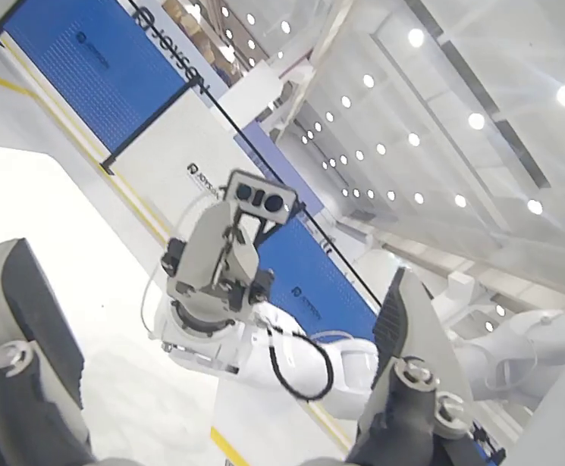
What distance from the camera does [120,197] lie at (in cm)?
307.9

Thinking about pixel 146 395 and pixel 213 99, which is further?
pixel 213 99

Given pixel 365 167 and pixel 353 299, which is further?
pixel 365 167

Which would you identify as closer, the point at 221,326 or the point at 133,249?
the point at 221,326

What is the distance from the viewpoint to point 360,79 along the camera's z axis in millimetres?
6938

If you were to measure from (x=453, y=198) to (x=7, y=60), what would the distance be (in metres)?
7.174

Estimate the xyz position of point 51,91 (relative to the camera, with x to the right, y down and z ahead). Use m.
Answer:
(-2.125, -1.332, 3.141)

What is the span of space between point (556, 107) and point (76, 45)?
5.506 metres

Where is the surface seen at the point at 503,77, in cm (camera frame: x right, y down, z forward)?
(289.2, -204.0, 520.1)

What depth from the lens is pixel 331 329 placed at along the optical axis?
3627 mm

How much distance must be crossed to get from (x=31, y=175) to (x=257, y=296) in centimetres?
53.7

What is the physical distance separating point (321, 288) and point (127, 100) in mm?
2499

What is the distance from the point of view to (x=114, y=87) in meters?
3.110

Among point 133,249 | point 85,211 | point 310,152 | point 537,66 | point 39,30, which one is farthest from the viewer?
point 310,152

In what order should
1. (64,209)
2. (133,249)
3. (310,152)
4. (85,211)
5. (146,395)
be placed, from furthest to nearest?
(310,152) > (133,249) > (85,211) > (64,209) > (146,395)

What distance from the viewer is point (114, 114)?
124.13 inches

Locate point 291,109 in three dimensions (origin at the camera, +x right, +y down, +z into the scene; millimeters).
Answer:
(158, -2289, 6979)

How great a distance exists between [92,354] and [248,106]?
6636 millimetres

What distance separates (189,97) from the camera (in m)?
3.182

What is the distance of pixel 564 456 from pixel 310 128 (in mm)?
7166

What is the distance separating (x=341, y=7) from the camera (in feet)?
18.225

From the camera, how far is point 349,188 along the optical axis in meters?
7.506

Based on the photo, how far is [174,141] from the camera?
3238 millimetres
